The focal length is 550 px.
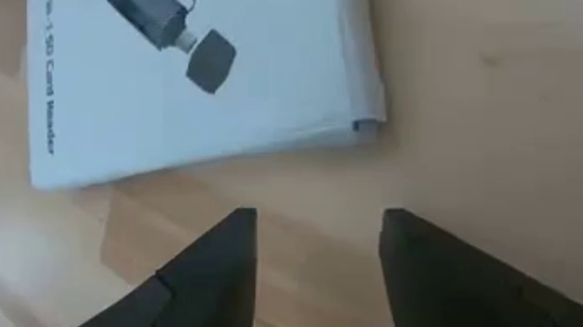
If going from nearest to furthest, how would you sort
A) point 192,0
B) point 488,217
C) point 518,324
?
point 518,324 → point 488,217 → point 192,0

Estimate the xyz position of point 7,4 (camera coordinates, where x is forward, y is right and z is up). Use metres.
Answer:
(0.212, -0.115, 0.065)

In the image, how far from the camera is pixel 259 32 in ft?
0.40

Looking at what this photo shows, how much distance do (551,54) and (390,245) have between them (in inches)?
1.78

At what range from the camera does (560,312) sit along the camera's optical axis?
67mm

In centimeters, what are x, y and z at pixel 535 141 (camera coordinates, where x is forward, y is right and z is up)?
(10.0, 4.4, 0.4)

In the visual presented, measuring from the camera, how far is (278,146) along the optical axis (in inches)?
4.73

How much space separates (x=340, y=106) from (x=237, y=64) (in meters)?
0.03

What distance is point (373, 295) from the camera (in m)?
0.12

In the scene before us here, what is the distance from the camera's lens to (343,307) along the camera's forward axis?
0.12 metres

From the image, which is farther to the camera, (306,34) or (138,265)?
(138,265)

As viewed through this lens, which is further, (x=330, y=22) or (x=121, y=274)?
(x=121, y=274)

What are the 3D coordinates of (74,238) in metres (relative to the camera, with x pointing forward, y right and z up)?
(0.184, -0.074, -0.026)

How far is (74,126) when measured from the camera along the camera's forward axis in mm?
164

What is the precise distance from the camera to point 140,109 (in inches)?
5.73

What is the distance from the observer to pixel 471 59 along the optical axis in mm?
106

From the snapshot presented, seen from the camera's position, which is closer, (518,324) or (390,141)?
(518,324)

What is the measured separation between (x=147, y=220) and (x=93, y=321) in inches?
4.02

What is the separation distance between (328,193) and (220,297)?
6.0cm

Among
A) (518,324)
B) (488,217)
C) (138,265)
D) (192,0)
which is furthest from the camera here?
(138,265)

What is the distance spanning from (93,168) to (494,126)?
111mm

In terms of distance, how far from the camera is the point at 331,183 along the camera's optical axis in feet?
0.41

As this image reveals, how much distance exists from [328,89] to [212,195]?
5.2 centimetres
